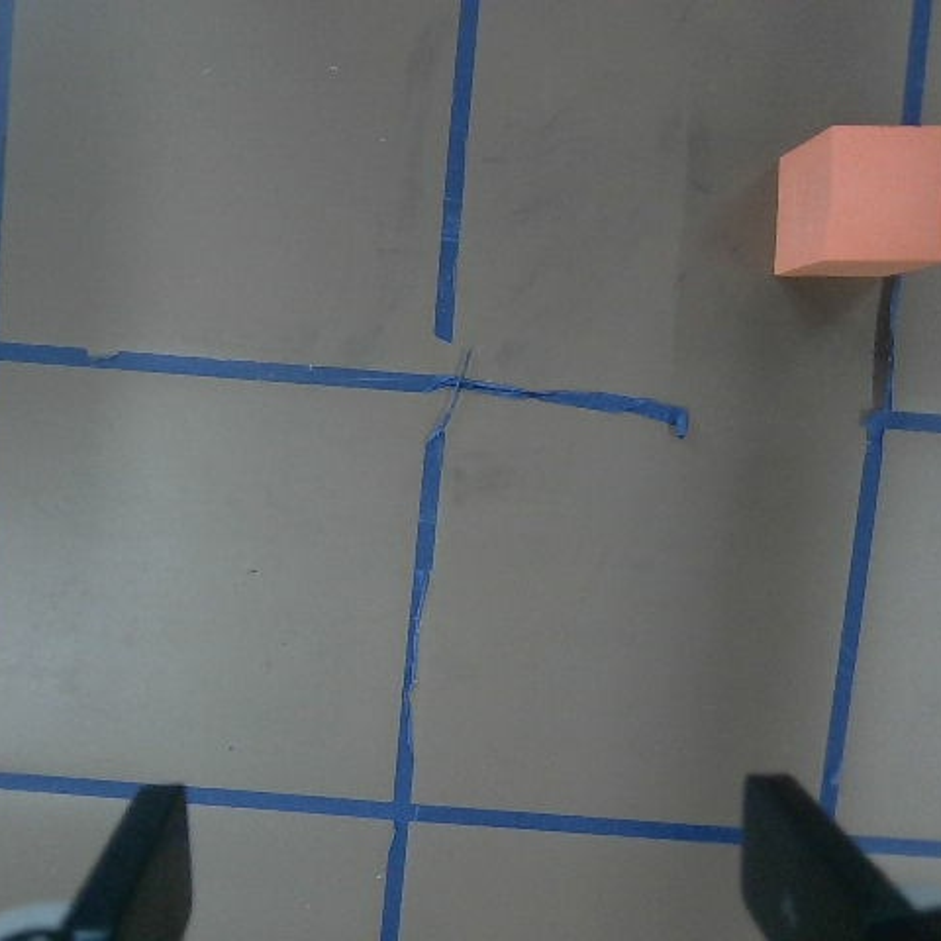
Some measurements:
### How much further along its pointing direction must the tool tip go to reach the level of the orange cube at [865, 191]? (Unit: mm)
Looking down the gripper's axis, the fingertips are behind the orange cube at [865, 191] by 282mm.

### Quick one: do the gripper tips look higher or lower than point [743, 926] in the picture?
The gripper tips are higher in the picture.

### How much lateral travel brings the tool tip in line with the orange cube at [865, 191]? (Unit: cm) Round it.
Taken left-right from the claw, the orange cube at [865, 191] is located 21cm right.

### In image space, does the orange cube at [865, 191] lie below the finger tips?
No.

